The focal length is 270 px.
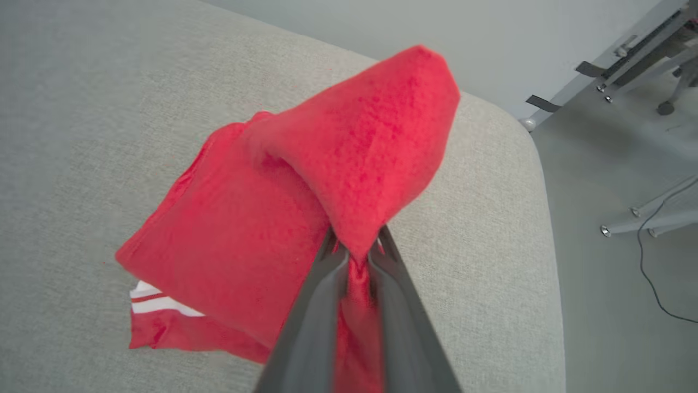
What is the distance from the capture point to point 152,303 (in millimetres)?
177

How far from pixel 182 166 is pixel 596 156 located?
1632 mm

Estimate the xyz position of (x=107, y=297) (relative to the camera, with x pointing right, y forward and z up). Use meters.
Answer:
(-0.175, 0.189, -0.075)

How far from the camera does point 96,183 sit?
214 mm

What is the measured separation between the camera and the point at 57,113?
22.8 centimetres

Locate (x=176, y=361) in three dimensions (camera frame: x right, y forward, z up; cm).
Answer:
(-12.1, 18.5, -11.8)

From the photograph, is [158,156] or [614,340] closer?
[158,156]

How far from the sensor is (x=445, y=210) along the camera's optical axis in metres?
0.284

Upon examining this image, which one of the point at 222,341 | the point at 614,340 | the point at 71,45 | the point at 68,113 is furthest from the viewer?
the point at 614,340

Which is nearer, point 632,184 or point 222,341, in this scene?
point 222,341

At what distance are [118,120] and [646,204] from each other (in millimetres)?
2052

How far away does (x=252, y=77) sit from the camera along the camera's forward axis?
0.297m

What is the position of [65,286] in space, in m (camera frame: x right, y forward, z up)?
(-0.205, 0.185, -0.067)

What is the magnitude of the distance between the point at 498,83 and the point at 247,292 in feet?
1.954

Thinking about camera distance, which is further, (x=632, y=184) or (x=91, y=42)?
(x=632, y=184)

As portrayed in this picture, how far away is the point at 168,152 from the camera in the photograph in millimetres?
236

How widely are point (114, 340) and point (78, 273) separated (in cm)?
5.7

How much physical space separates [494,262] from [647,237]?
63.17 inches

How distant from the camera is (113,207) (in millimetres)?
210

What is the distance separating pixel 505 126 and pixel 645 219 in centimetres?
156.4

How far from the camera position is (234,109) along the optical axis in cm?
27.1

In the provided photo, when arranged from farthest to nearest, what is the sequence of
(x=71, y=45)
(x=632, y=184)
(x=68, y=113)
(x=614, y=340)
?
(x=632, y=184), (x=614, y=340), (x=71, y=45), (x=68, y=113)

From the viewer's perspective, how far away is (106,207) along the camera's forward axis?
20.9cm
